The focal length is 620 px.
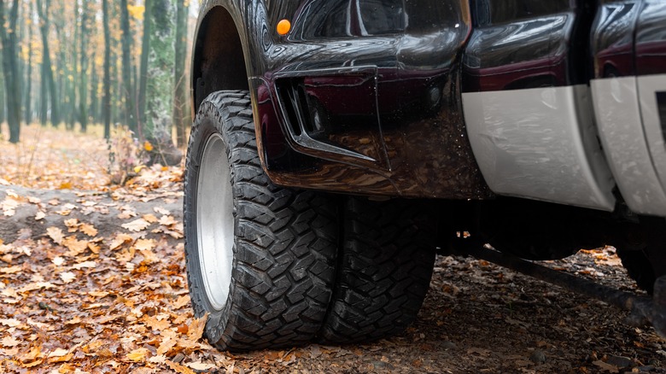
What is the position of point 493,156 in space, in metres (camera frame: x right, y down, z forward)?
(0.38, -0.07, 1.46)

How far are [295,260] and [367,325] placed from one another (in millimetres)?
500

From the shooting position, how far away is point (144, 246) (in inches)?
184

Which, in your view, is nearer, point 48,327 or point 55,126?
point 48,327

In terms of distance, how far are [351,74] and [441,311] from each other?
6.66 feet

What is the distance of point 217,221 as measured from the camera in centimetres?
319

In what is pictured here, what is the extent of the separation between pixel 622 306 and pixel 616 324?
165 centimetres

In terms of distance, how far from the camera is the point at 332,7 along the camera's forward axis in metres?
1.84

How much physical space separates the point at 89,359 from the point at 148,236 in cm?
214

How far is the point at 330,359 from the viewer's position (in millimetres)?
2588

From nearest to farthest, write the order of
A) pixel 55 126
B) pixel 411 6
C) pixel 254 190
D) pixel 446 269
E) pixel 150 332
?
pixel 411 6 < pixel 254 190 < pixel 150 332 < pixel 446 269 < pixel 55 126

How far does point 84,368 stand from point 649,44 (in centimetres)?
247

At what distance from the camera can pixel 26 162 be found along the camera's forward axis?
9695mm

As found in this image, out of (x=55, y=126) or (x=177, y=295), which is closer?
(x=177, y=295)

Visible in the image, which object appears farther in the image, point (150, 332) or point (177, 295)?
point (177, 295)

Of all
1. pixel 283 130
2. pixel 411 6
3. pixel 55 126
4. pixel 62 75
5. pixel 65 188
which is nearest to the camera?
pixel 411 6

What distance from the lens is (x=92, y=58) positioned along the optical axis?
3706 cm

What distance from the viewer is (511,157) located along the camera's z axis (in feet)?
4.64

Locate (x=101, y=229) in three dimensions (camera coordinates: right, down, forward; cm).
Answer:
(-182, 33, 483)

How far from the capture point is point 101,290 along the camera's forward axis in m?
3.95

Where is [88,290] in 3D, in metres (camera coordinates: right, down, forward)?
(-1.57, 0.67, 3.96)

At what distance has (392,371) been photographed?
2.51 meters

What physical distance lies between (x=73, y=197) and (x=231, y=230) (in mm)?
2776
